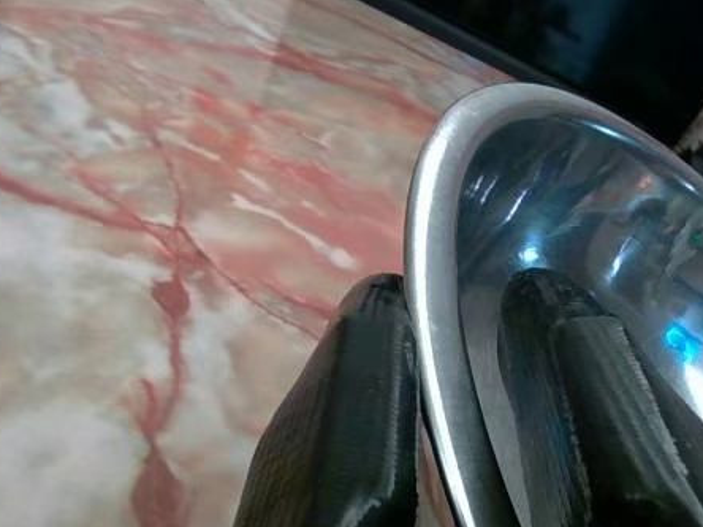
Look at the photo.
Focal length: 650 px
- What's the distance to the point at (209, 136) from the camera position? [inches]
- 15.4 in
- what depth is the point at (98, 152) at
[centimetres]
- 33.1 cm
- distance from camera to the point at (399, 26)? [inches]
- 35.3 in
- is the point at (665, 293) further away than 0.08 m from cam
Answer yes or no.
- yes
